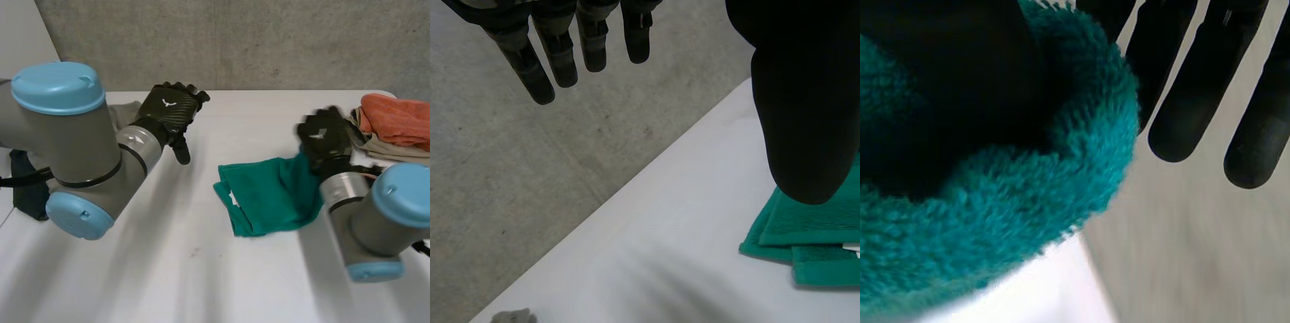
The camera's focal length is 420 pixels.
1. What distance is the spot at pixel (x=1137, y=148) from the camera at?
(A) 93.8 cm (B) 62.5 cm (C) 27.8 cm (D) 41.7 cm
B
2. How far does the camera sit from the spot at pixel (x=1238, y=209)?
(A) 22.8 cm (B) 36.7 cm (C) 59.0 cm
C
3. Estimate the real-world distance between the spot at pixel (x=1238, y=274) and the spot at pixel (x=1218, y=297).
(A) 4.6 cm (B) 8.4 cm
A
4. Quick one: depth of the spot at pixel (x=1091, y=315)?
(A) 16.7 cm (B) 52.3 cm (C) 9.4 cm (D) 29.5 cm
B
